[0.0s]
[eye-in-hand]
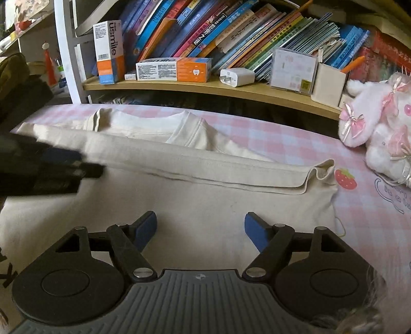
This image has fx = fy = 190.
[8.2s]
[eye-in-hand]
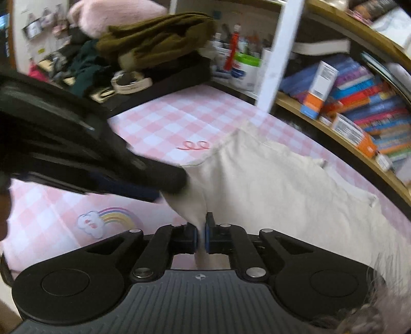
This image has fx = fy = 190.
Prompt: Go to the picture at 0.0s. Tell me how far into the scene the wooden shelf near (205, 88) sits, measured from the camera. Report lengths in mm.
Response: The wooden shelf near (205, 88) has a depth from the camera of 315 mm.

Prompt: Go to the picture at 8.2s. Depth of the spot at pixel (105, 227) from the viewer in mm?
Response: The distance from the camera to the spot at pixel (105, 227) is 191 mm.

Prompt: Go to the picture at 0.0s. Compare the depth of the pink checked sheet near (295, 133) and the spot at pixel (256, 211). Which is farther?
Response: From the camera's viewpoint, the farther of the pink checked sheet near (295, 133) and the spot at pixel (256, 211) is the pink checked sheet near (295, 133).

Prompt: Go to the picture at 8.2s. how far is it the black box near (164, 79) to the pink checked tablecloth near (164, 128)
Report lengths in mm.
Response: The straight-line distance between the black box near (164, 79) and the pink checked tablecloth near (164, 128) is 148 mm.

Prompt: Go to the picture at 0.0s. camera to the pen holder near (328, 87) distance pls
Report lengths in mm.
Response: In camera coordinates, the pen holder near (328, 87) has a depth of 259 mm.

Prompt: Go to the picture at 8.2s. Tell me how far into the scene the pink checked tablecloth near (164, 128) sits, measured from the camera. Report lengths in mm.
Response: The camera is separated from the pink checked tablecloth near (164, 128) by 331 mm.

